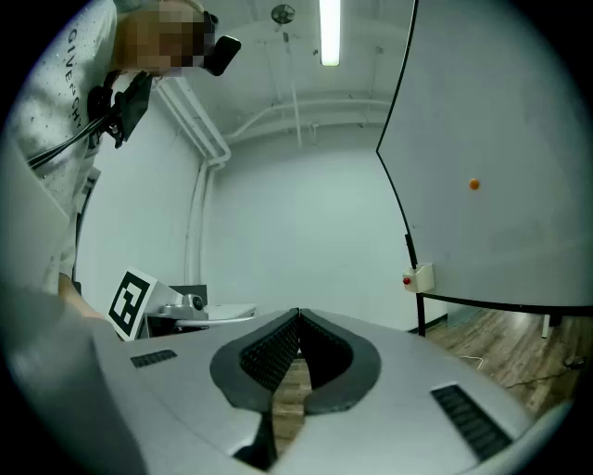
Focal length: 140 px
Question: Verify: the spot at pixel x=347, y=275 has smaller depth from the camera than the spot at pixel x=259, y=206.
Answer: yes

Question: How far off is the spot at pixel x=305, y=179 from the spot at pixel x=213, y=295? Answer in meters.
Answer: 2.22

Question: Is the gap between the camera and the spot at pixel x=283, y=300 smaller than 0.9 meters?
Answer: no

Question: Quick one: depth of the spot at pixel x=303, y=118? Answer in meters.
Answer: 2.01

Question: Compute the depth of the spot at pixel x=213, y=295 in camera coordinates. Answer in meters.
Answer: 1.77

